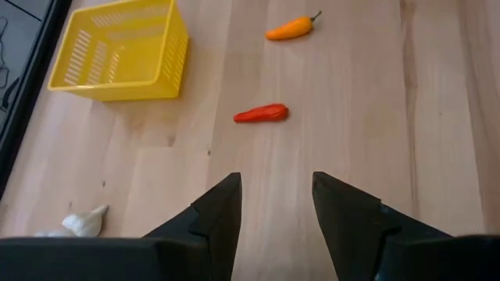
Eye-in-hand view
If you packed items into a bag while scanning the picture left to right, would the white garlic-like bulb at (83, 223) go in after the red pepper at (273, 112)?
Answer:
no
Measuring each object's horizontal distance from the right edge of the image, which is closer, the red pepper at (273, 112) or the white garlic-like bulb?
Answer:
the red pepper
